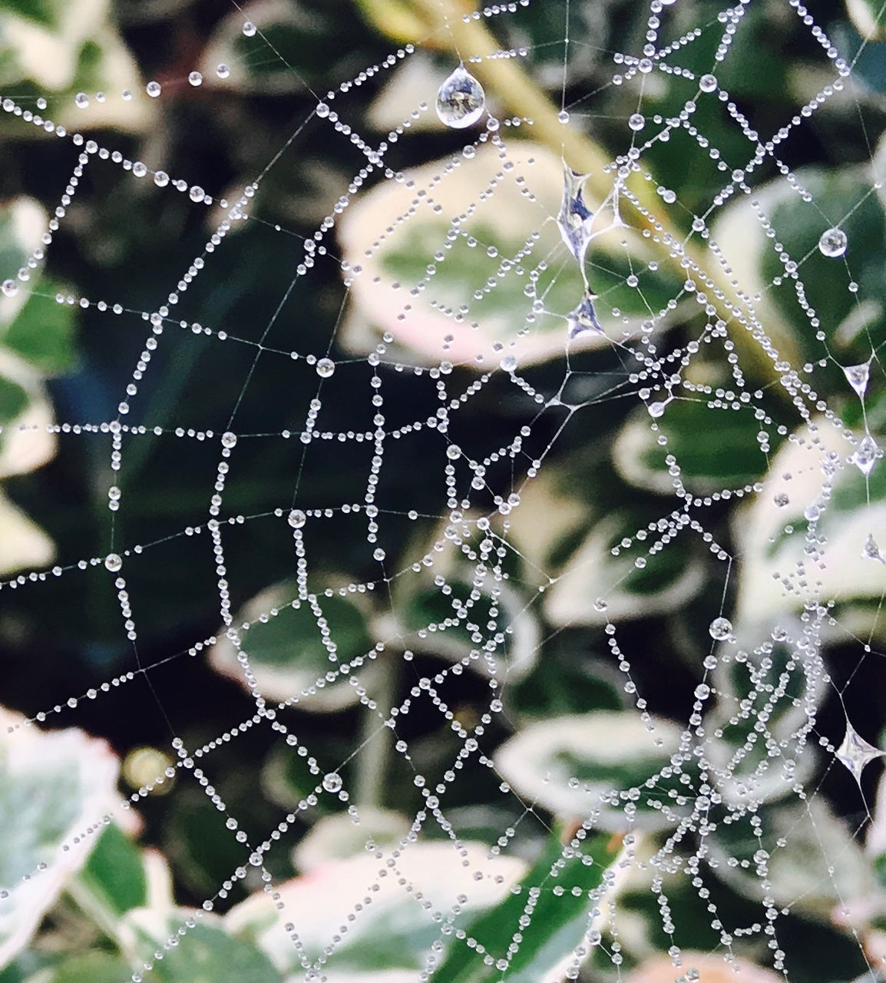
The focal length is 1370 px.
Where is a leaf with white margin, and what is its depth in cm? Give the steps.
Pixel: (484, 262)
Opposite edges: (345, 253), (681, 282)
Span in pixels = √((681 - 345)² + (282 - 253)²) = 337 px
Physical span ≈ 2.5 cm
Distance from the camera = focal length × physical span / span in pixels = 1370 × 2.5 / 337 = 10.2 cm
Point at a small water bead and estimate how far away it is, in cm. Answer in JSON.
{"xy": [461, 99], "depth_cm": 9.9}
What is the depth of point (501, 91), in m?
0.099
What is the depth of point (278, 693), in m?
0.105
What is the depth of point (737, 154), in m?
0.102
